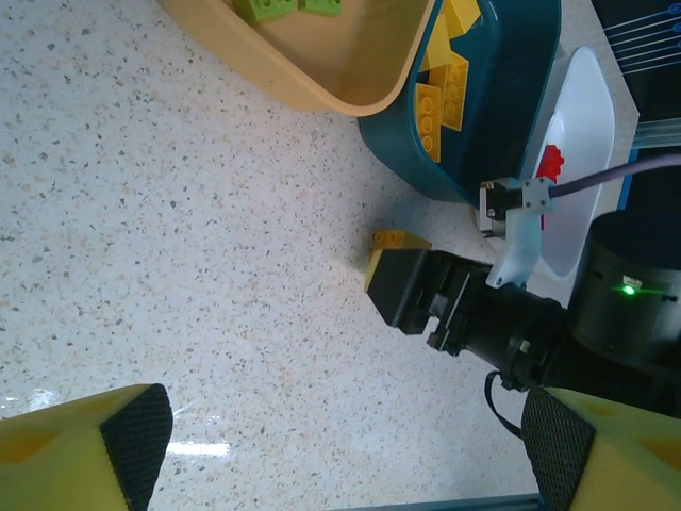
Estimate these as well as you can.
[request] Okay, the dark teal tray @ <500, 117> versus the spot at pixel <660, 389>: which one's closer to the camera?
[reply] The spot at pixel <660, 389>, by the look of it.
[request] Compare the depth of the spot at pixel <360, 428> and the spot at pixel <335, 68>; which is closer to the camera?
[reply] The spot at pixel <335, 68> is closer to the camera.
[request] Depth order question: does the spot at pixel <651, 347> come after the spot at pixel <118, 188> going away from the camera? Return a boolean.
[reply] false
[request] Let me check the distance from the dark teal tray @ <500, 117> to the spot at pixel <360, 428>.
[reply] I'd say 32.4 cm.
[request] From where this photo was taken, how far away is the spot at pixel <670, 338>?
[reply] Around 18.4 cm.
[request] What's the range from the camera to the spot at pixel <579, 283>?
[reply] 20.6 cm from the camera.
